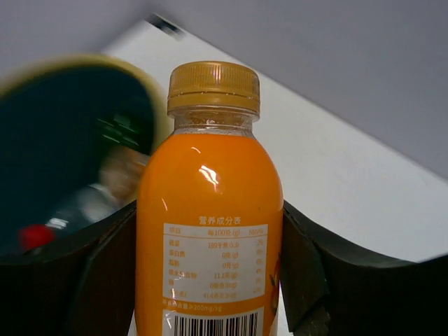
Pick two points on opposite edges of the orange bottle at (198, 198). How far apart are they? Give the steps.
Real size ≈ 5.5 cm
Opposite edges: (138, 197), (283, 200)
Size in the image = √((283 - 138)² + (200 - 197)²) = 145 px
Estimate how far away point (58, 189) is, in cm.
41.5
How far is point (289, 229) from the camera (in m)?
0.107
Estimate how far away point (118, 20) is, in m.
0.757
